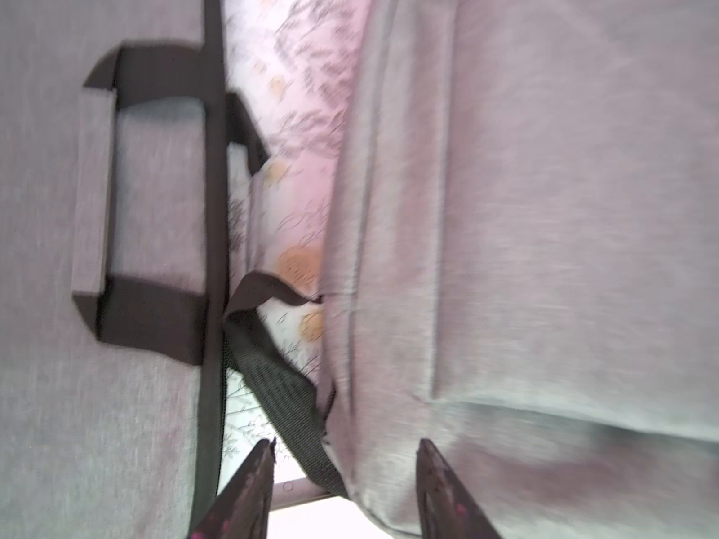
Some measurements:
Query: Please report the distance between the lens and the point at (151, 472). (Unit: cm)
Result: Roughly 14.7 centimetres
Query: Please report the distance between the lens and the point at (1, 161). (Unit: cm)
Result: Roughly 15.1 centimetres
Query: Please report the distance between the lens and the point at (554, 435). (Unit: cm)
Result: Roughly 11.4 centimetres
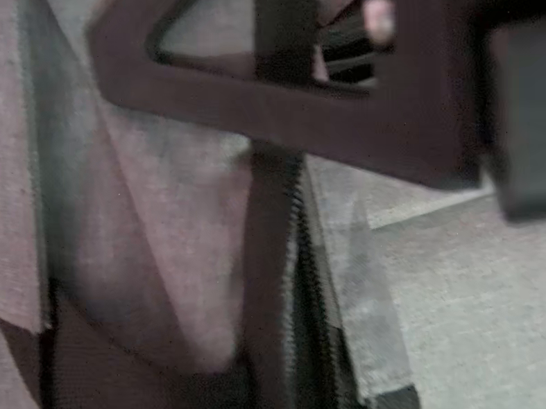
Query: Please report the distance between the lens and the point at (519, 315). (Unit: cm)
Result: Roughly 16.9 centimetres
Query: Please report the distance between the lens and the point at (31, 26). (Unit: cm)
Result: Roughly 11.0 centimetres
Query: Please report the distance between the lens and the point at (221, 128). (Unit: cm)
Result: Roughly 8.7 centimetres
